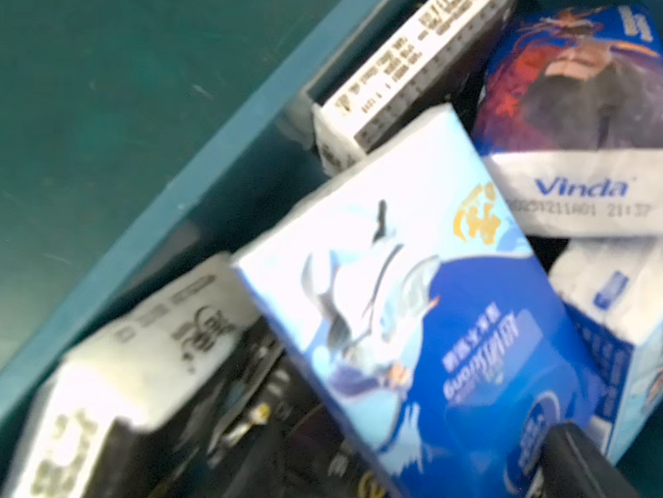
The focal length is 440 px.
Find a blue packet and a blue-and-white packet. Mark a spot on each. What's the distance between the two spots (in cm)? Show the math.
Blue packet: pixel (396, 280), depth ≈ 8.3 cm
Blue-and-white packet: pixel (628, 285), depth ≈ 10.4 cm
Offset in the image plane ≈ 5.5 cm
Depth offset = 10.4 - 8.3 = 2.1 cm
Total distance = √(offset in the image plane² + depth offset²) = √(5.5² + 2.1²) = 5.9 cm
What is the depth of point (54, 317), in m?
0.073
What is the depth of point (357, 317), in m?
0.079
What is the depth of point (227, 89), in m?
0.153
